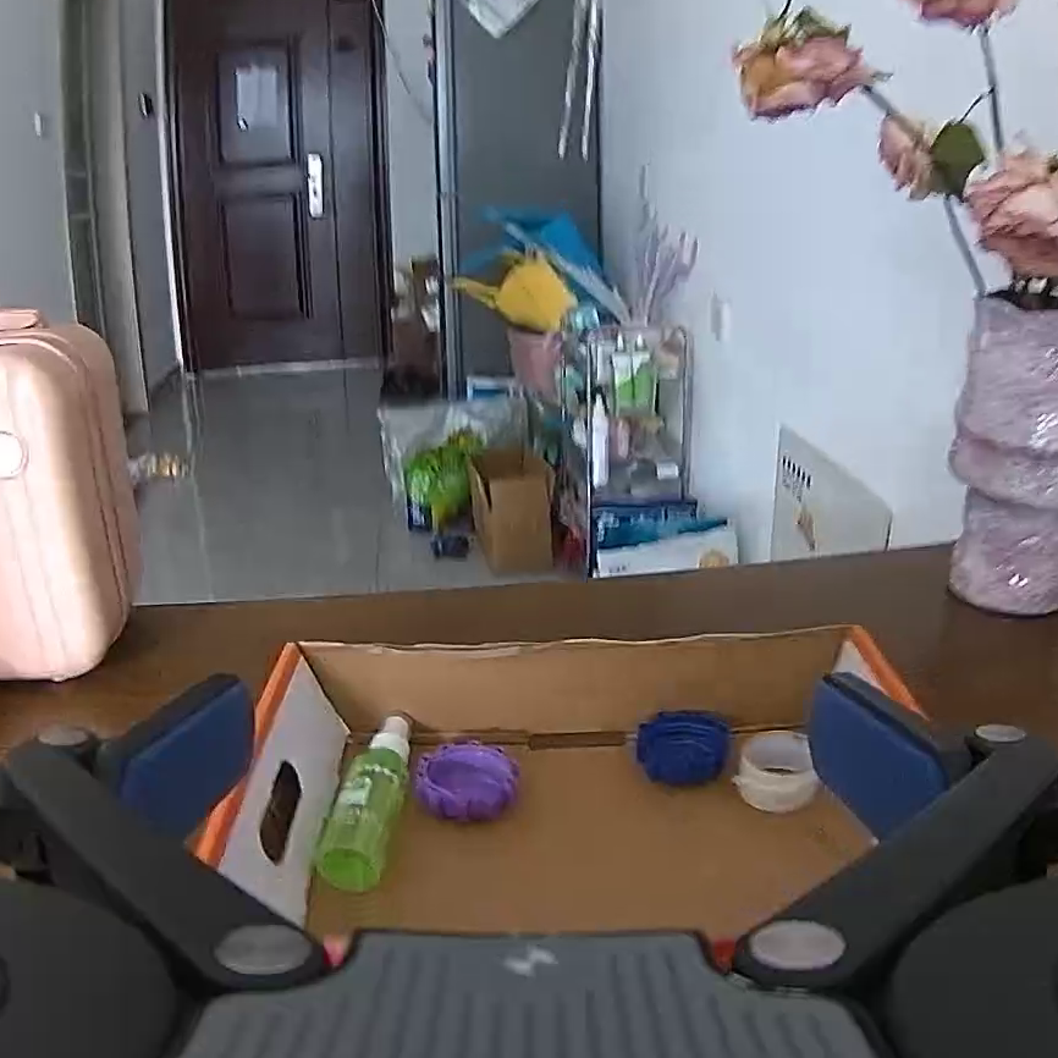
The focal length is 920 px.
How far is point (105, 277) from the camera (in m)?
3.794
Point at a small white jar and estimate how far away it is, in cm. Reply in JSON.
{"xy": [773, 767], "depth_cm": 45.4}
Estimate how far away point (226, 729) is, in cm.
12.3
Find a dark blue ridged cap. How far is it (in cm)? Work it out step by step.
Pixel: (681, 744)
Edge pixels: (633, 750), (732, 750)
Size in pixels = 732 − 633 = 99 px
Actual size ≈ 5.5 cm
Depth = focal length × actual size ÷ size in pixels = 920 × 5.5 ÷ 99 = 51.1 cm
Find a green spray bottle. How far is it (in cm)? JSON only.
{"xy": [363, 804], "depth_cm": 42.3}
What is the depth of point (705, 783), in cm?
47.8
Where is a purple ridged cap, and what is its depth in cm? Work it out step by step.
Pixel: (469, 777)
Edge pixels: (409, 782), (519, 782)
Size in pixels = 519 − 409 = 110 px
Actual size ≈ 5.8 cm
Depth = focal length × actual size ÷ size in pixels = 920 × 5.8 ÷ 110 = 48.5 cm
